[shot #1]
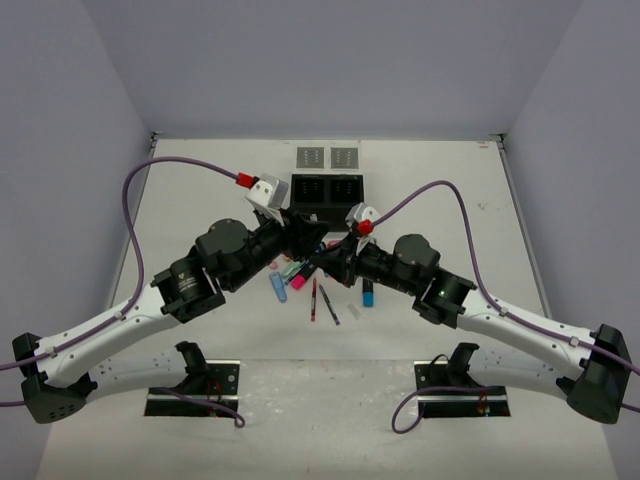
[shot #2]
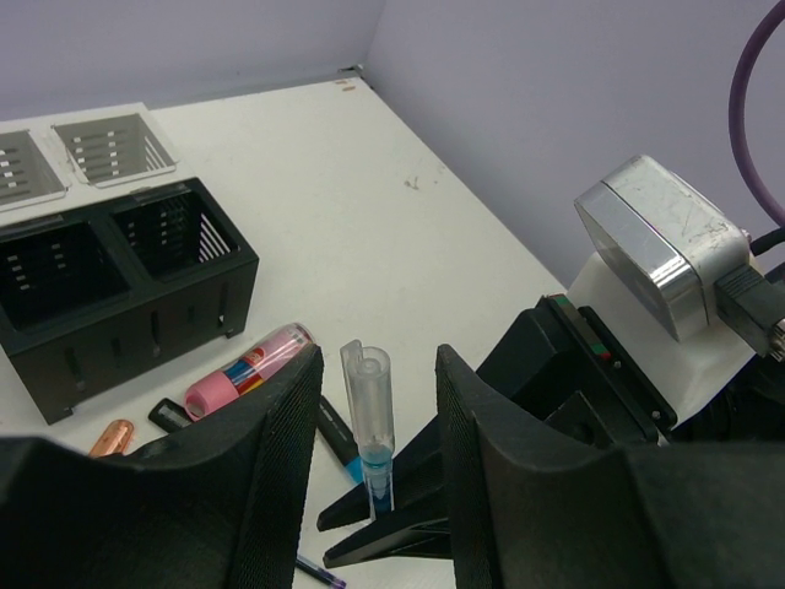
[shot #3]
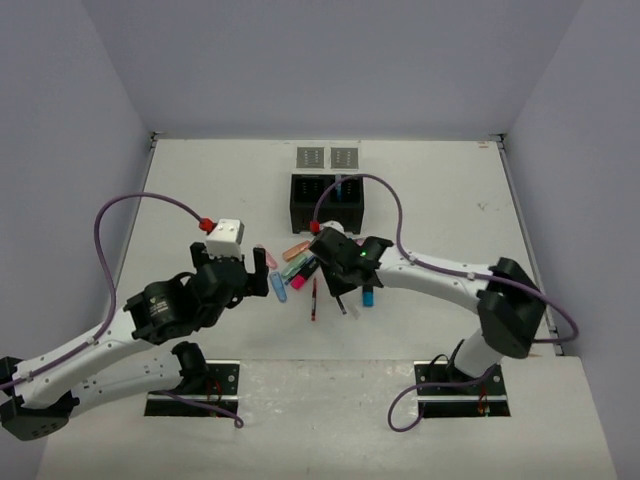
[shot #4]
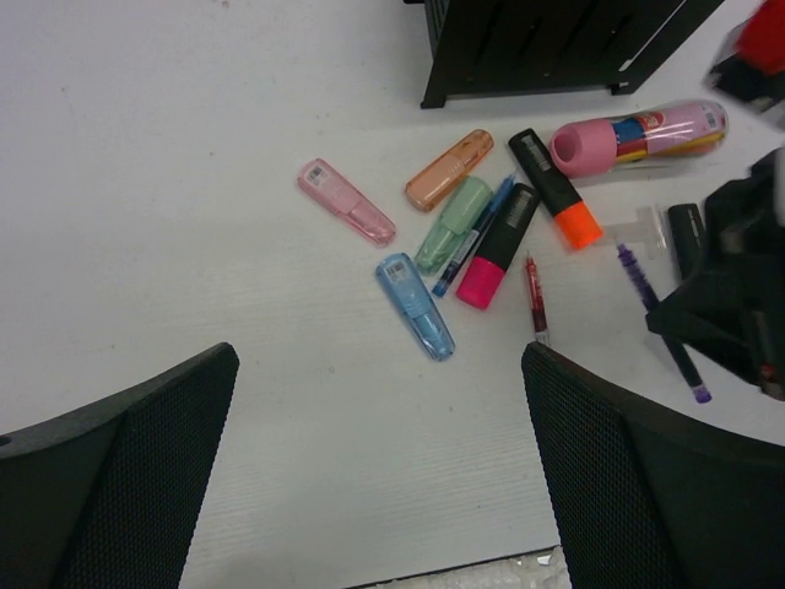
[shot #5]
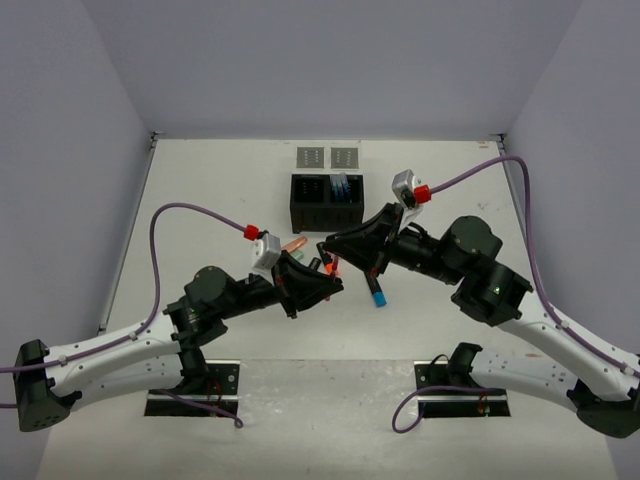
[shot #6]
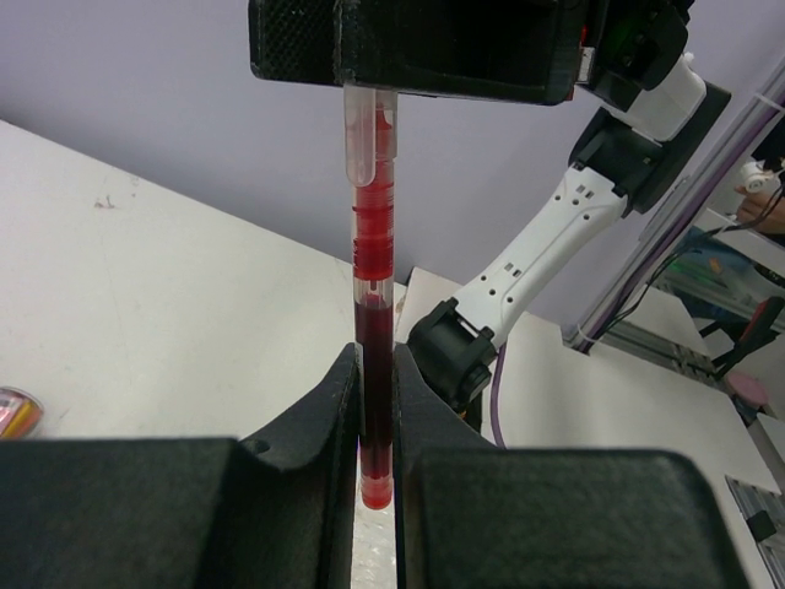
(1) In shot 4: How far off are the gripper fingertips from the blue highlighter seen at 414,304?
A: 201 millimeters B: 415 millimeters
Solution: A
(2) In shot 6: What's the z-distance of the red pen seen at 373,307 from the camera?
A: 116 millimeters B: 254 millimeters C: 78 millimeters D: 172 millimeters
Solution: A
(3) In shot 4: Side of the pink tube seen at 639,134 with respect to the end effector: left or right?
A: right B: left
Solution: A
